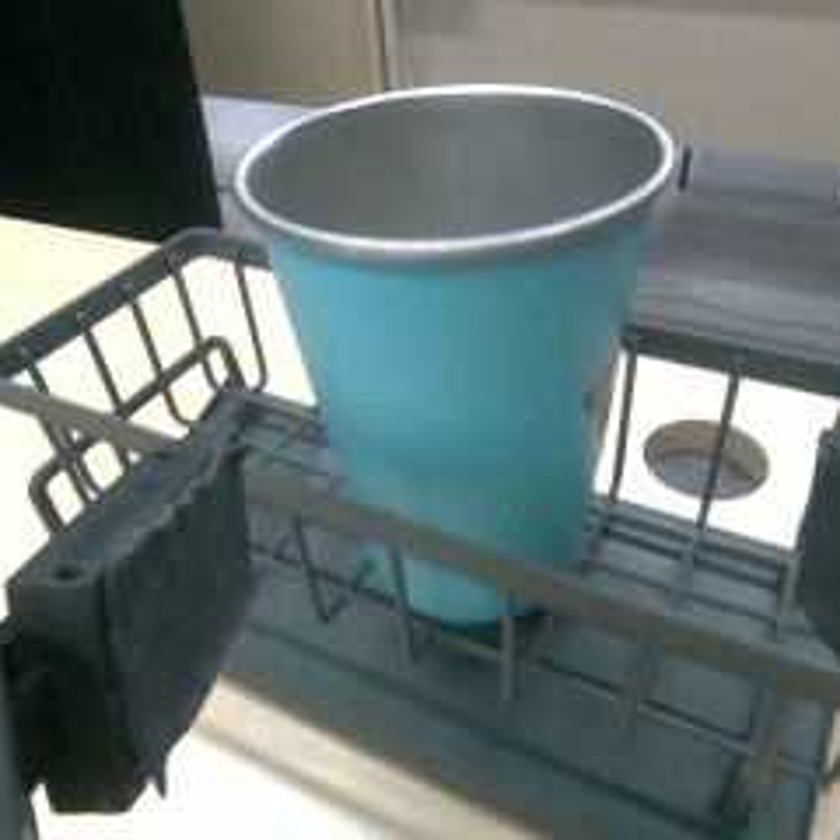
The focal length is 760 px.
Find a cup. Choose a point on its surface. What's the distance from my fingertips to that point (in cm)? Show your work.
Where the fingertips would meet: at (514, 464), depth ≈ 11.2 cm
Cup: at (467, 348), depth ≈ 13.1 cm
Ahead = object depth - fingertip depth = 13.1 - 11.2 = 1.9 cm
Right of the fingertips ≈ -0.7 cm
Down from the fingertips ≈ -1.9 cm
Straight-line distance = sqrt(ahead^2 + right^2 + down^2) = sqrt(1.9^2 + (-0.7)^2 + (-1.9)^2) = 2.8 cm
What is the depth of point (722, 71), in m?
1.342
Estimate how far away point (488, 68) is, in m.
1.509
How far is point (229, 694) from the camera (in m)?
0.238
